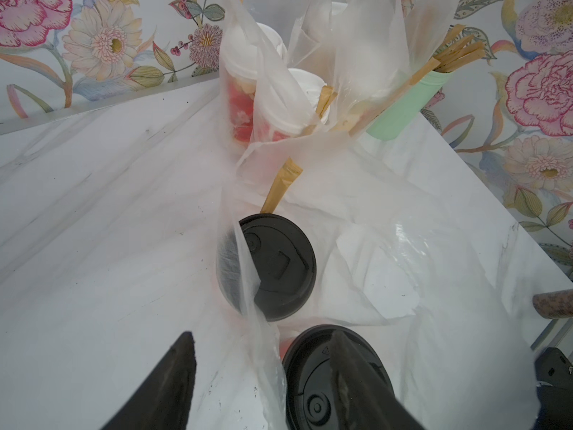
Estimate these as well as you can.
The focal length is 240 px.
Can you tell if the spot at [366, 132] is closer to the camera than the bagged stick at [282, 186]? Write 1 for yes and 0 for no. 0
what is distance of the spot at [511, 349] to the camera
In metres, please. 0.435 metres.
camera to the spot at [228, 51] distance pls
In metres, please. 0.294 metres.
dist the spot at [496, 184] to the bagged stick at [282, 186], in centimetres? 64.4 centimetres.
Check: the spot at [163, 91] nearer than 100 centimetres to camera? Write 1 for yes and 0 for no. 1
